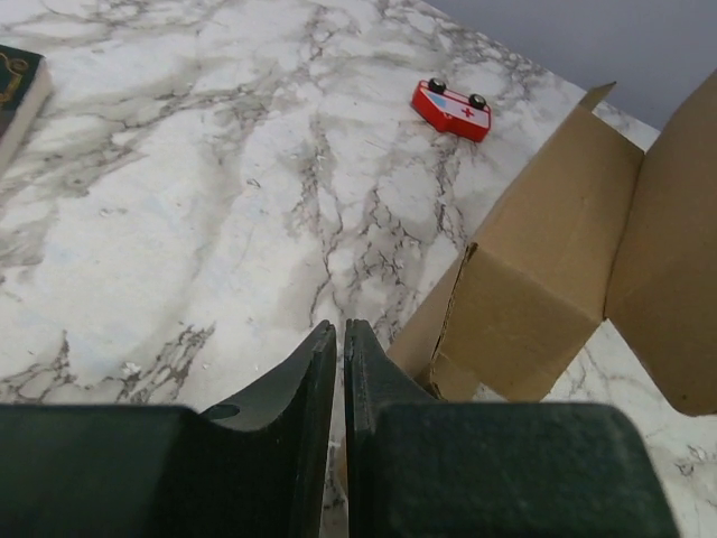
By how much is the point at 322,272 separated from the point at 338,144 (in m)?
0.121

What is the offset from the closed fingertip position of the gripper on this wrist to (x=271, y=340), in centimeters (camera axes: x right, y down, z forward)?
(-3.5, 1.2, 5.7)

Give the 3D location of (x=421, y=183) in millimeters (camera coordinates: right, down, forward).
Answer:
(43, -67, 321)

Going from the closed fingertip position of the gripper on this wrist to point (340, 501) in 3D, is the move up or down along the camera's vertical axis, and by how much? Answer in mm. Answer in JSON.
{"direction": "down", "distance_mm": 71}

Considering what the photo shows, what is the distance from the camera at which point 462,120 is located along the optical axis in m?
0.369

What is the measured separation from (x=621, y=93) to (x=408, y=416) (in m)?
0.686

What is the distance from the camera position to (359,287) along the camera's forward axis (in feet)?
0.796

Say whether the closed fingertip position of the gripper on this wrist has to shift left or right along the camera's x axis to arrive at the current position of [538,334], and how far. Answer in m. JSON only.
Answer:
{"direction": "right", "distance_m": 0.064}

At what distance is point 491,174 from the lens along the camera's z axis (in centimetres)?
36.1

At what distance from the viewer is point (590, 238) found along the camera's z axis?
0.169m

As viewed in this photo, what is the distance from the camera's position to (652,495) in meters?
0.030

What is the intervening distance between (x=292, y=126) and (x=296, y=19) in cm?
17.8

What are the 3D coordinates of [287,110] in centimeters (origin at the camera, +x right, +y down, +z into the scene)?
(-5.6, -12.1, 32.3)

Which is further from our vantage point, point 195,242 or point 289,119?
point 289,119

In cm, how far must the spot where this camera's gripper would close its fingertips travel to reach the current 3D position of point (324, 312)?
7.7

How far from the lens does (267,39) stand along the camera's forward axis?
37.9cm

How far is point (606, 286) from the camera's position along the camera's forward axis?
151mm

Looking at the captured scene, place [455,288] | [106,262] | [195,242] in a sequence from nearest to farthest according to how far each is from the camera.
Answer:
[455,288] < [106,262] < [195,242]

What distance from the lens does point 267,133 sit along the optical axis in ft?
0.980

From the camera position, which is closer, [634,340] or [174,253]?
[634,340]

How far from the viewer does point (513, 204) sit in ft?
0.555

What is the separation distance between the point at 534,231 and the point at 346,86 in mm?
268

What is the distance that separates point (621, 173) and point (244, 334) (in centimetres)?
20.2

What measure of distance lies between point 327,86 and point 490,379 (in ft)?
0.974

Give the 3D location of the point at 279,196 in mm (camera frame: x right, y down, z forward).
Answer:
(-50, -47, 266)

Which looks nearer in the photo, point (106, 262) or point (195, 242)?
point (106, 262)

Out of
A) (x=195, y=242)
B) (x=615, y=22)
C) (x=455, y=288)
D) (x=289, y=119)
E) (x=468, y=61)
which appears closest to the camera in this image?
(x=455, y=288)
